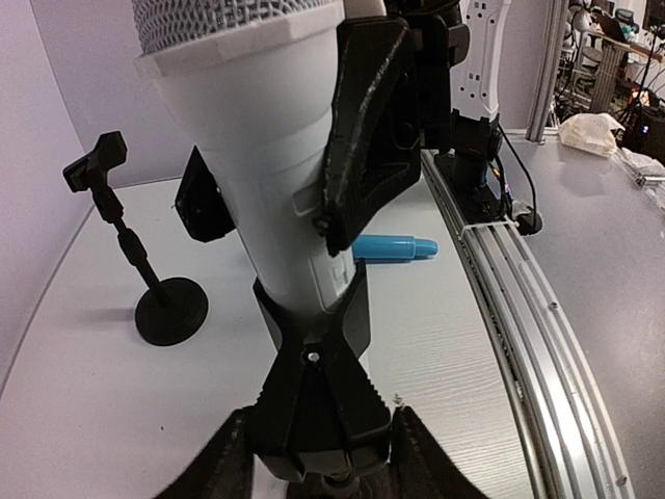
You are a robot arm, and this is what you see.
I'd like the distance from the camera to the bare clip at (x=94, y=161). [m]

about 0.285 meters

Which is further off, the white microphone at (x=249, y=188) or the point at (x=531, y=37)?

the point at (x=531, y=37)

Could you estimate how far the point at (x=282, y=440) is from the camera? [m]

about 0.077 meters

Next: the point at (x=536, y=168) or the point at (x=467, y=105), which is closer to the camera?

the point at (x=467, y=105)

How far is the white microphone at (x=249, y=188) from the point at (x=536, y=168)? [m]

about 0.734 meters

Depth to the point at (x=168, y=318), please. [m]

about 0.433 meters

